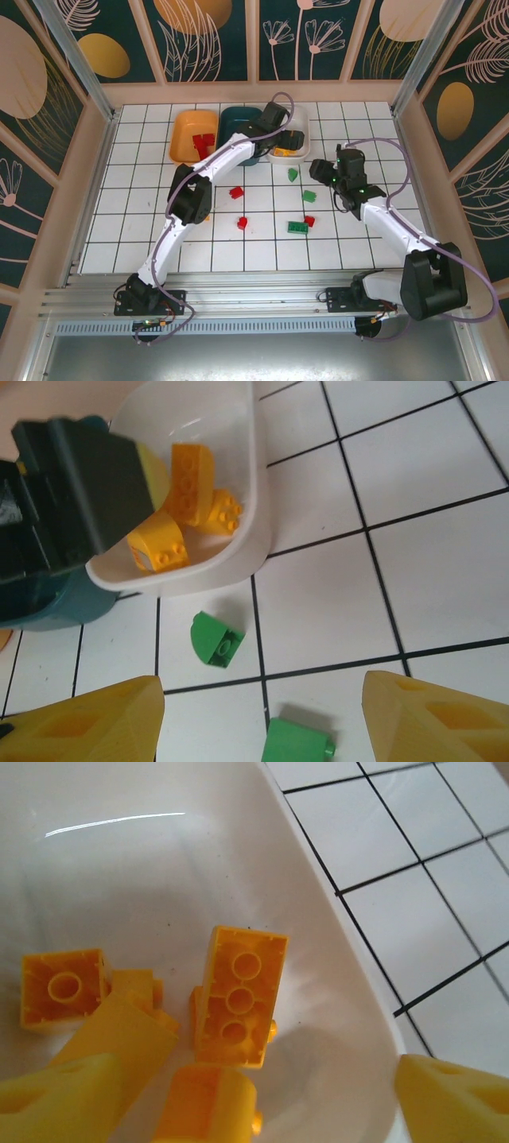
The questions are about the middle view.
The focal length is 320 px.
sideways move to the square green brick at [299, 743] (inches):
right 1.0
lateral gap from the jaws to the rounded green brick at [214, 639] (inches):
left 1.3
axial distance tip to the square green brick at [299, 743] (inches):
2.4
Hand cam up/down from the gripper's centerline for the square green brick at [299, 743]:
down
